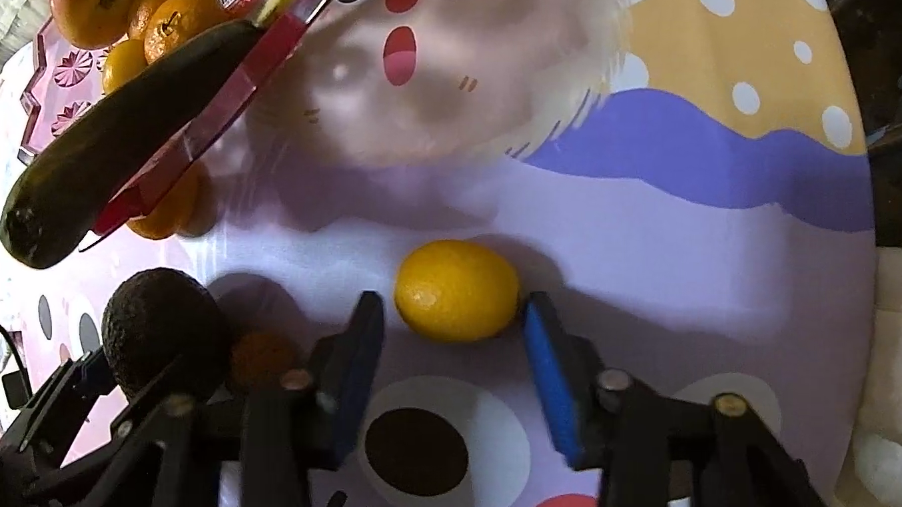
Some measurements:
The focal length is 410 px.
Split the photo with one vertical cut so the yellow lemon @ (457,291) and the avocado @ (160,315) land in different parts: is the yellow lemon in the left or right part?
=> Right.
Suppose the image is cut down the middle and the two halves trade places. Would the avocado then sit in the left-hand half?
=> No.
